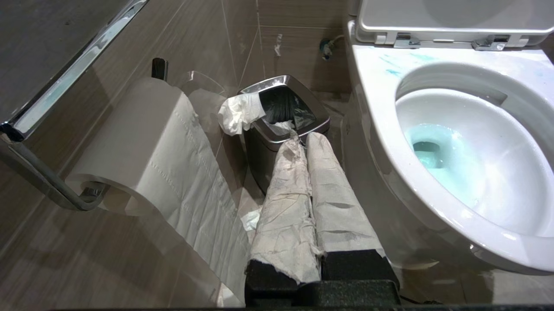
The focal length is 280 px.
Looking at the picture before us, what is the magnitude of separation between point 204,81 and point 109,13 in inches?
13.80

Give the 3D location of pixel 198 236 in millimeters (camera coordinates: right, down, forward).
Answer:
(-82, 84, 299)

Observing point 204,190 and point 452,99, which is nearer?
point 204,190

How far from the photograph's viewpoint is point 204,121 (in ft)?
1.784

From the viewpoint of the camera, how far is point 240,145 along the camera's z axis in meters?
0.782

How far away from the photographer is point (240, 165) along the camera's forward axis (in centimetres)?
80.7

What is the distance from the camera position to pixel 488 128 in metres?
0.593

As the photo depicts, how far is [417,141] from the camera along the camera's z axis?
67.2cm

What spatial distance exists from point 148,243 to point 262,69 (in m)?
0.845

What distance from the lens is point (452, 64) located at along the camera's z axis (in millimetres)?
579

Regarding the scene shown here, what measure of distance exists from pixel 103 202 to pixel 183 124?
88 millimetres

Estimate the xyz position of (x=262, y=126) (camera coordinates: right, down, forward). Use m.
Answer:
(-0.030, -0.073, 0.646)

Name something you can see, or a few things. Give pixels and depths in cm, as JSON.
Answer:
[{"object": "bowl", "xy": [380, 129], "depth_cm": 47.2}, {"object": "drain", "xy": [426, 151], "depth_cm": 68.7}, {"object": "toilet paper roll", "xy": [142, 142], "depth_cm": 21.2}]

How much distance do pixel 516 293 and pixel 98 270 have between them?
88.3 cm

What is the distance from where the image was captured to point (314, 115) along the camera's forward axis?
67.3cm

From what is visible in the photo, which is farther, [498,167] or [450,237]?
[498,167]

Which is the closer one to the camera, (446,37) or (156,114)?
(156,114)

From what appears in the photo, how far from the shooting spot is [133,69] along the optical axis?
30.9cm
